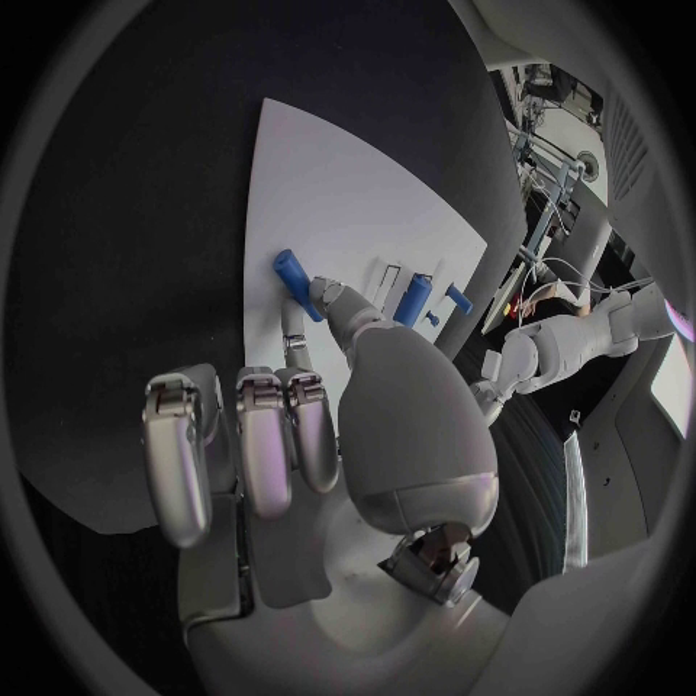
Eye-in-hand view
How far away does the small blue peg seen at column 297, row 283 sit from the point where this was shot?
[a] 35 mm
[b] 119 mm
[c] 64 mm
[b] 119 mm

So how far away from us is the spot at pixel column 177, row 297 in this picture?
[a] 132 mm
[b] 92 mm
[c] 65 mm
[b] 92 mm

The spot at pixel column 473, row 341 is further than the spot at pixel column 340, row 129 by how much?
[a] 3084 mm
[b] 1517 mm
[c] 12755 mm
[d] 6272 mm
[b] 1517 mm

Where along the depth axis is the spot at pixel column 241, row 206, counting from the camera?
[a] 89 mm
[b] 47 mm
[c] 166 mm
[a] 89 mm

